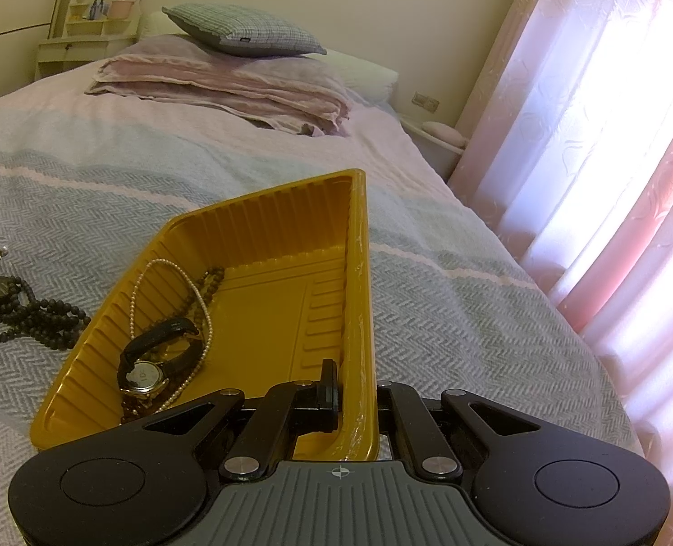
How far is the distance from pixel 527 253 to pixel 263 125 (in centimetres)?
105.3

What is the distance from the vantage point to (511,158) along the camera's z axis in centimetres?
135.7

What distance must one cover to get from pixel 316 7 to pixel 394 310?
1892 millimetres

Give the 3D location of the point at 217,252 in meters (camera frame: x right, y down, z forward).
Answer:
(-0.116, -0.020, 0.316)

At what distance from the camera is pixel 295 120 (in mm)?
785

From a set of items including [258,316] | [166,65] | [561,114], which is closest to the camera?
[258,316]

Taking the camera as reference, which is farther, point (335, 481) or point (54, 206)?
point (54, 206)

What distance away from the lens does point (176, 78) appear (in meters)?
0.689

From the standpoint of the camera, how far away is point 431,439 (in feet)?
0.207

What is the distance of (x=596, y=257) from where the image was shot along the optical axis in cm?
82.2

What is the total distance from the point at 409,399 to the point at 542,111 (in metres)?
1.609

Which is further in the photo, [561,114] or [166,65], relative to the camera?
[561,114]

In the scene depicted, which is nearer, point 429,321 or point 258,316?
point 258,316

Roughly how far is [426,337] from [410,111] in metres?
1.942

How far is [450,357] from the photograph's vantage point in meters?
0.309

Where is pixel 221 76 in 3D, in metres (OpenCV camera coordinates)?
(-0.288, -0.497, 0.712)

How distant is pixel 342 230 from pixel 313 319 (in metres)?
0.103

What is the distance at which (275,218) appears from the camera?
0.977 feet

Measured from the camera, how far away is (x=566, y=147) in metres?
1.040

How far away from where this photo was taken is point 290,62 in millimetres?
790

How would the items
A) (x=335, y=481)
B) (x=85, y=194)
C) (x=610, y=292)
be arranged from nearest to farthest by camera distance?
(x=335, y=481) → (x=85, y=194) → (x=610, y=292)

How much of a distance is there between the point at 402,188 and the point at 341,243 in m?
0.456

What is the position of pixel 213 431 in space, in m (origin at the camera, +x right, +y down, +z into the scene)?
(-0.027, 0.034, 0.065)
